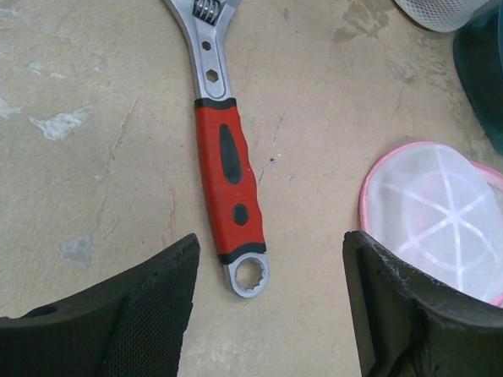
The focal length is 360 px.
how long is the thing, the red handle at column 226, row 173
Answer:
Roughly 102 mm.
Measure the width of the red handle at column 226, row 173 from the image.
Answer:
Roughly 34 mm.
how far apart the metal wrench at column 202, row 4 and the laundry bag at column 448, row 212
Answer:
Roughly 251 mm.
